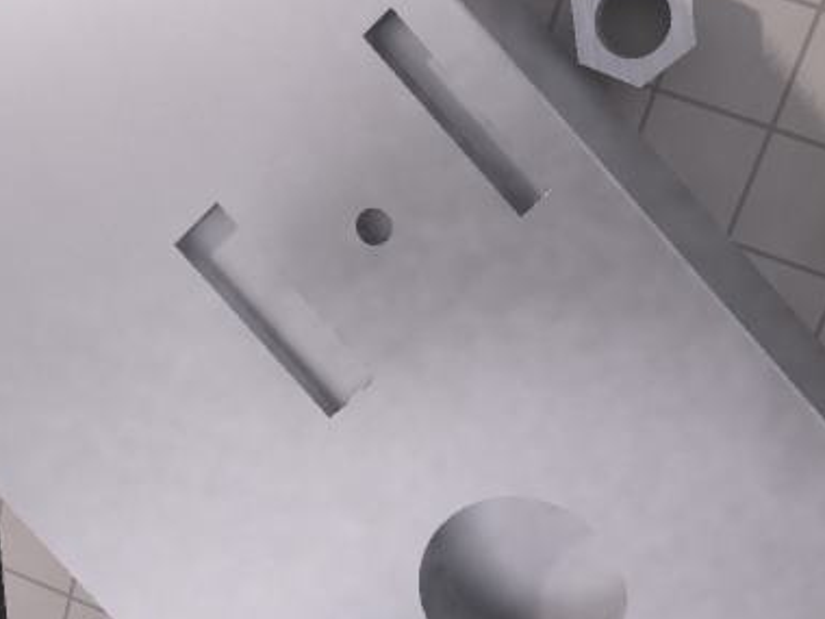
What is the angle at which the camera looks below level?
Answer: 69 degrees.
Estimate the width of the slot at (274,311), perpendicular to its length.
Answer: 1.0 centimetres.
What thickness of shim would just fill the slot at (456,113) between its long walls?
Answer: 0.6 centimetres.
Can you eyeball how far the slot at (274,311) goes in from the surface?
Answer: 0.3 centimetres.
